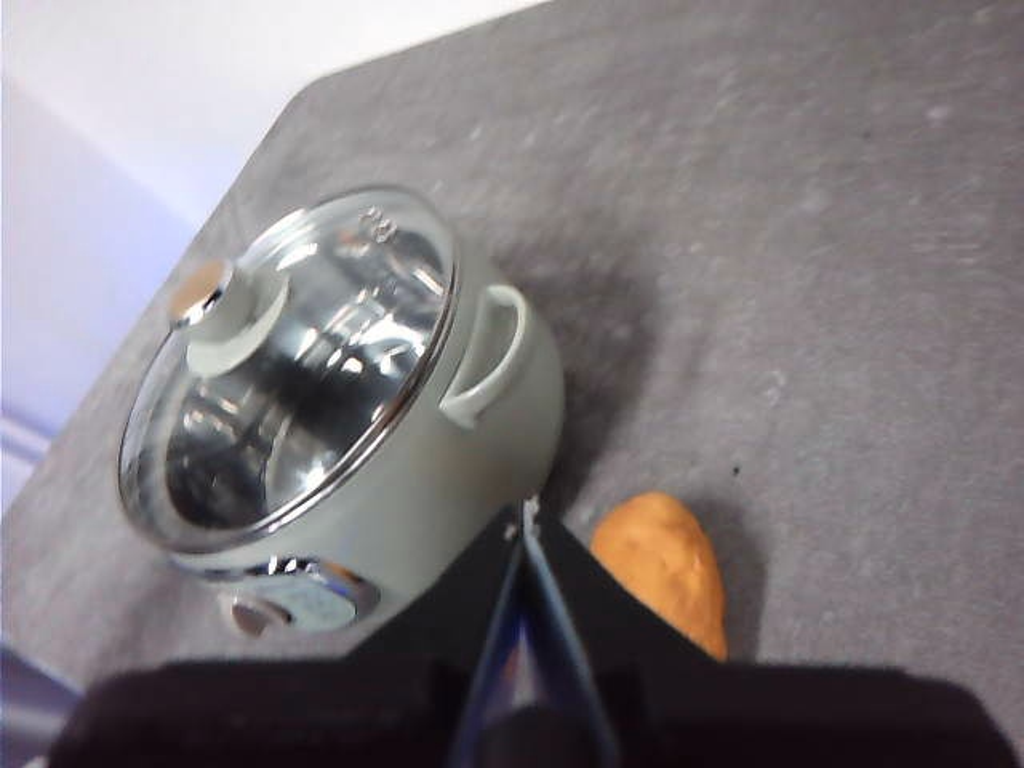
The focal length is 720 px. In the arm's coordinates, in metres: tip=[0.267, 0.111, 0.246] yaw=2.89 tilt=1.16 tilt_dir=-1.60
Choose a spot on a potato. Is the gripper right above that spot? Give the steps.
Potato: pixel (664, 564)
Where the gripper would land: below the image
Offset right in the image ≈ -0.023 m
Offset up in the image ≈ 0.084 m
Image right, in the arm's axes = (cos(yaw), sin(yaw)) = (cos(2.89), sin(2.89)) = (-0.969, 0.249)
Image up, in the arm's axes = (-sin(yaw), cos(yaw)) = (-0.249, -0.969)
Move = offset right × image right + offset up × image up = -0.023 × (-0.969, 0.249) + 0.084 × (-0.249, -0.969) = (0.001, -0.087) m
Goal = tip + move = (0.267, 0.111) + (0.001, -0.087) = (0.268, 0.024) m
Distance to move = √(0.001² + (-0.087)²) = 0.087 m
Lined up (within 0.02 m)? 0.087 ≥ 0.02, so no
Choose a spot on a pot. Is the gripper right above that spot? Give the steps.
Pot: pixel (482, 450)
Where the gripper would land: below the image
Offset right in the image ≈ -0.096 m
Offset up in the image ≈ 0.146 m
Image right, in the arm's axes = (cos(yaw), sin(yaw)) = (cos(2.89), sin(2.89)) = (-0.969, 0.249)
Image up, in the arm's axes = (-sin(yaw), cos(yaw)) = (-0.249, -0.969)
Move = offset right × image right + offset up × image up = -0.096 × (-0.969, 0.249) + 0.146 × (-0.249, -0.969) = (0.057, -0.165) m
Goal = tip + move = (0.267, 0.111) + (0.057, -0.165) = (0.324, -0.054) m
Distance to move = √(0.057² + (-0.165)²) = 0.175 m
Lined up (within 0.02 m)? 0.175 ≥ 0.02, so no
